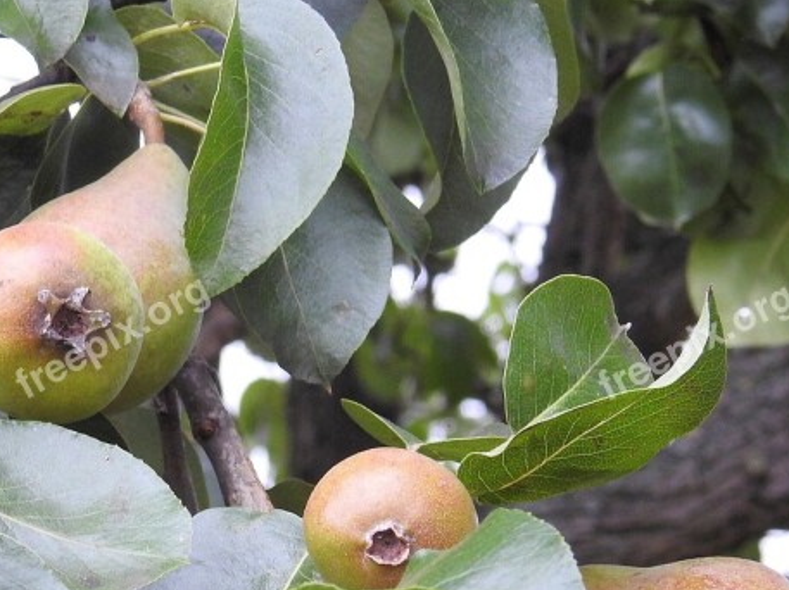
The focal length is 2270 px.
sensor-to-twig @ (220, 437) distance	79.9 cm
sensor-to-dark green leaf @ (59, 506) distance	68.8 cm
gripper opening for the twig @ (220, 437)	1.3 cm
